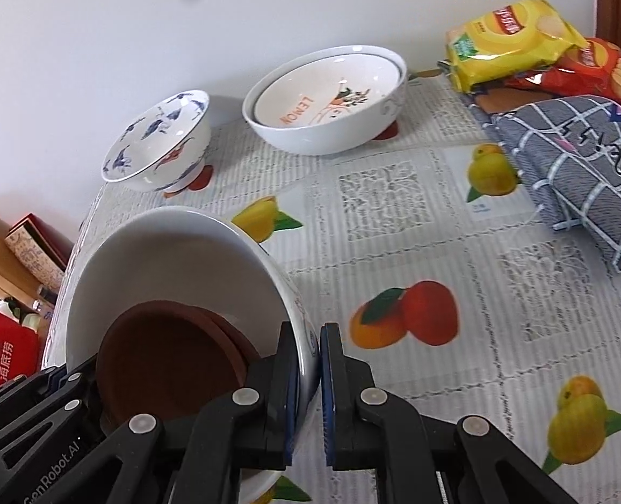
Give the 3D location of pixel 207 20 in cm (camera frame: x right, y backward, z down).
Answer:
(-14.2, -36.0, -32.1)

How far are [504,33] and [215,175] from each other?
1.361 ft

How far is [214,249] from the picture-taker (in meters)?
0.140

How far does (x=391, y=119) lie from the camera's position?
318mm

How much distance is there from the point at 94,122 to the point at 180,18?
24.6 centimetres

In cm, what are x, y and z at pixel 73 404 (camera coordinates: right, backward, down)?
(-8.5, -8.7, 5.5)

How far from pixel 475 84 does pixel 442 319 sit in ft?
1.035

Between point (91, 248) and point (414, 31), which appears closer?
point (414, 31)

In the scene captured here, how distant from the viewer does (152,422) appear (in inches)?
2.62

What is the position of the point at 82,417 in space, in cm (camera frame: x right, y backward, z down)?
(-8.1, -8.6, 5.9)

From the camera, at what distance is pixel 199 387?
0.125m

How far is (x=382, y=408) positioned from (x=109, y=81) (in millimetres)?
569

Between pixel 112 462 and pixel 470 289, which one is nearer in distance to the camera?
pixel 112 462

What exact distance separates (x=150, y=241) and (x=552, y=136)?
33.0 centimetres

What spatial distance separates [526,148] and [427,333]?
0.183 meters

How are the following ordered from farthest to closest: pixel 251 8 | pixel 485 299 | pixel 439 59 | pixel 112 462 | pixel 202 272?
pixel 439 59, pixel 251 8, pixel 485 299, pixel 202 272, pixel 112 462

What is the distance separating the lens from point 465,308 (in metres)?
0.228

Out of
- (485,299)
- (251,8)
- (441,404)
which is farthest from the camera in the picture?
(251,8)

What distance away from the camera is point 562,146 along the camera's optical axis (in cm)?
22.0

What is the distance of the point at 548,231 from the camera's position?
233 mm

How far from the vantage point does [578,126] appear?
0.749ft

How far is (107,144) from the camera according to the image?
499 mm

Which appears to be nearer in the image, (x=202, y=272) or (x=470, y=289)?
(x=202, y=272)
